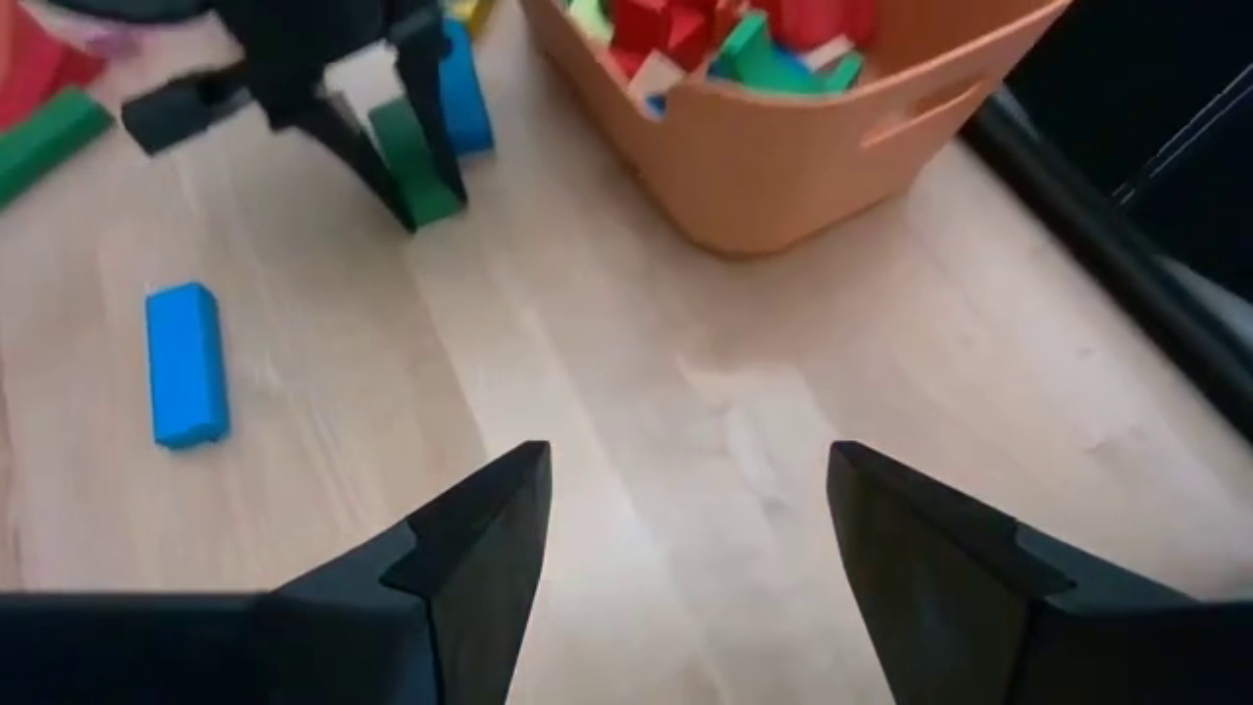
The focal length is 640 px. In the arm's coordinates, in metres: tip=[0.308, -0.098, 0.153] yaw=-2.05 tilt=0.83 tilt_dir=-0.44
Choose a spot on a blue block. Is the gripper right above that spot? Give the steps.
Blue block: at (185, 333)
Spot straight below the gripper: (676, 583)
Offset right in the image ≈ -0.219 m
Offset up in the image ≈ 0.103 m
Image right, in the arm's axes = (cos(yaw), sin(yaw)) = (cos(-2.05), sin(-2.05)) = (-0.461, -0.887)
Image up, in the arm's axes = (-sin(yaw), cos(yaw)) = (0.887, -0.461)
Move = offset right × image right + offset up × image up = -0.219 × (-0.461, -0.887) + 0.103 × (0.887, -0.461) = (0.192, 0.147) m
New position = tip + move = (0.308, -0.098) + (0.192, 0.147) = (0.500, 0.049) m
Length of the move = √(0.192² + 0.147²) = 0.242 m
Lined up (within 0.02 m)? 0.242 ≥ 0.02, so no
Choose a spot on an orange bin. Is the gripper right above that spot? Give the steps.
Orange bin: at (758, 165)
Spot straight below the gripper: (676, 583)
Offset right in the image ≈ 0.033 m
Offset up in the image ≈ 0.138 m
Image right, in the arm's axes = (cos(yaw), sin(yaw)) = (cos(-2.05), sin(-2.05)) = (-0.461, -0.887)
Image up, in the arm's axes = (-sin(yaw), cos(yaw)) = (0.887, -0.461)
Move = offset right × image right + offset up × image up = 0.033 × (-0.461, -0.887) + 0.138 × (0.887, -0.461) = (0.107, -0.093) m
New position = tip + move = (0.308, -0.098) + (0.107, -0.093) = (0.415, -0.191) m
Length of the move = √(0.107² + (-0.093)²) = 0.142 m
Lined up (within 0.02 m)? 0.142 ≥ 0.02, so no
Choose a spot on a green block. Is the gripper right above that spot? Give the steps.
Green block: at (71, 120)
Spot straight below the gripper: (676, 583)
Offset right in the image ≈ -0.318 m
Offset up in the image ≈ 0.231 m
Image right, in the arm's axes = (cos(yaw), sin(yaw)) = (cos(-2.05), sin(-2.05)) = (-0.461, -0.887)
Image up, in the arm's axes = (-sin(yaw), cos(yaw)) = (0.887, -0.461)
Move = offset right × image right + offset up × image up = -0.318 × (-0.461, -0.887) + 0.231 × (0.887, -0.461) = (0.351, 0.176) m
New position = tip + move = (0.308, -0.098) + (0.351, 0.176) = (0.659, 0.078) m
Length of the move = √(0.351² + 0.176²) = 0.393 m
Lined up (within 0.02 m)? 0.393 ≥ 0.02, so no
